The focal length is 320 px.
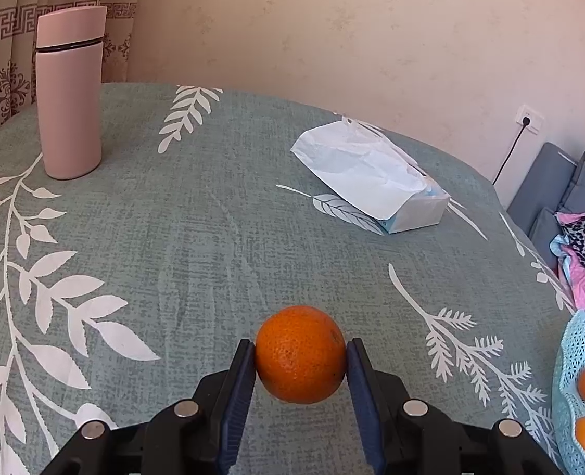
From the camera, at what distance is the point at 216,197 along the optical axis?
0.885 ft

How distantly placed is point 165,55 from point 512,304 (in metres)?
1.03

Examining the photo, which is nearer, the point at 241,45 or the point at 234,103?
the point at 234,103

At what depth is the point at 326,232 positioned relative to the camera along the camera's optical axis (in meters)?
0.27

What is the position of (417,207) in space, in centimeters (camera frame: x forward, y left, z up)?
(29.3, -12.0, 3.0)

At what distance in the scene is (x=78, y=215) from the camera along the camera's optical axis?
0.693 feet

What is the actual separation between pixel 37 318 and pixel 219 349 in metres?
0.12

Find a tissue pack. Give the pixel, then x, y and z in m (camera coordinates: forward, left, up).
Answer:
[370,182], at (0.280, -0.070, 0.050)

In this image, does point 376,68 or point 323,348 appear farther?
point 376,68

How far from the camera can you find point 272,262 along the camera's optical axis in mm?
230

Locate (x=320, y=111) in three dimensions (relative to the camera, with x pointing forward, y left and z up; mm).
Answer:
(448, -40, 187)

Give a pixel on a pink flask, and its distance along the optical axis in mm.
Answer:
(69, 94), 203 mm

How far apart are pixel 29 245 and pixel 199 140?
0.21m

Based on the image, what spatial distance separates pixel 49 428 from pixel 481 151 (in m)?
1.46

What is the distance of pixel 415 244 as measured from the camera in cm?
29.6

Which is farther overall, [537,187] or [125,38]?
[537,187]

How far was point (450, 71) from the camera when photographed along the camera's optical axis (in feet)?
3.05

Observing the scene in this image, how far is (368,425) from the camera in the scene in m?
0.07

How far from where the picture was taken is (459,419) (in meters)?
0.17
